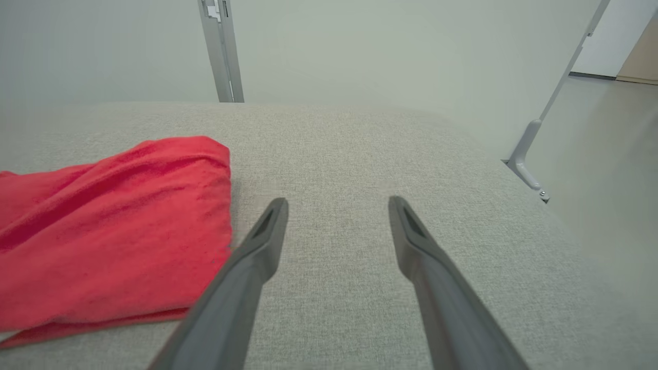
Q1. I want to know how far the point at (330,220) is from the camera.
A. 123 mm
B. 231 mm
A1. B. 231 mm

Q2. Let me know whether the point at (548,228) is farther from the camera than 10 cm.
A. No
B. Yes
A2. B. Yes

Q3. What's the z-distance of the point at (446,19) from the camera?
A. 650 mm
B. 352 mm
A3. A. 650 mm

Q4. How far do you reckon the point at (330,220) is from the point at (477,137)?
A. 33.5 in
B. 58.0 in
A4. A. 33.5 in

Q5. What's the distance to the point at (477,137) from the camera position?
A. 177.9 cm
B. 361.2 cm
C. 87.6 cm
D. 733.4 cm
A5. C. 87.6 cm

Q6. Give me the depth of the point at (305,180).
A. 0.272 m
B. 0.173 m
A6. A. 0.272 m

